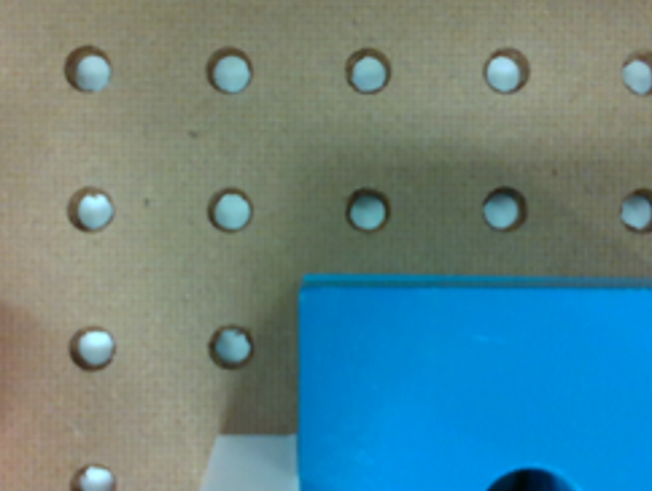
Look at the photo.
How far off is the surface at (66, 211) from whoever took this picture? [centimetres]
Roughly 14.6 centimetres from the viewpoint.
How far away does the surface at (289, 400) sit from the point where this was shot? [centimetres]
It's about 14.9 centimetres away.
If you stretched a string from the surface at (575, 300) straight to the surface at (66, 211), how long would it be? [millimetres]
About 87 millimetres, straight-line.
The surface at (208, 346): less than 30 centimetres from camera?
Yes.
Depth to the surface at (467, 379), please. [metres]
Roughly 0.118 metres.
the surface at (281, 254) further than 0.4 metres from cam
No.
